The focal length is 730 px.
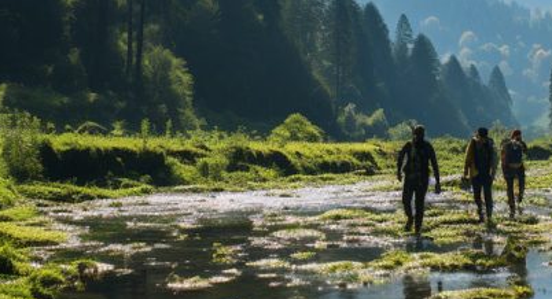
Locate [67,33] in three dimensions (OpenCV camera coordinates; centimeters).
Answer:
(-1486, -847, 5567)

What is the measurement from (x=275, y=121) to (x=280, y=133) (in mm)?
23424

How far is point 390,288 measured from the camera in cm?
1087

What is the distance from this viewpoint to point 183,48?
7369 centimetres

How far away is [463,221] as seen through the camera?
18.5 metres

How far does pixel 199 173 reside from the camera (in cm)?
3429

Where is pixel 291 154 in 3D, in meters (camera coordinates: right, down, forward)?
(0.98, 0.26, 40.91)

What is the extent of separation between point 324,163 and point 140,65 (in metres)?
15.9

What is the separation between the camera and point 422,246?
48.6 ft

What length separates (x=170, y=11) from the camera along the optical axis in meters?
67.3

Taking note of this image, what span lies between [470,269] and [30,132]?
2148 centimetres

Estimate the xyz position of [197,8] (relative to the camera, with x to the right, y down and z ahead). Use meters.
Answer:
(-7.84, -14.47, 76.75)

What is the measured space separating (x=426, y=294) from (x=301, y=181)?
26109 millimetres

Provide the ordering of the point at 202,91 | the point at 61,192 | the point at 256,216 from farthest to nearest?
the point at 202,91, the point at 61,192, the point at 256,216

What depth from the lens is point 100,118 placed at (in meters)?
46.9

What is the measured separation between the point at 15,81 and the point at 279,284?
40.9 meters

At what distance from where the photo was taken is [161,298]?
1052cm

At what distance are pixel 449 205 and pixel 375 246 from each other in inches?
372

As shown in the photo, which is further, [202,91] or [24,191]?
[202,91]

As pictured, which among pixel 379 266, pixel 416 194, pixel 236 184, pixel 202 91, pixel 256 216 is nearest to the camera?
pixel 379 266

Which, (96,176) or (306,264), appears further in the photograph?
(96,176)

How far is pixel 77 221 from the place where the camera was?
1982 centimetres

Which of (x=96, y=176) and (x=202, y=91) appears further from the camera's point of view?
(x=202, y=91)
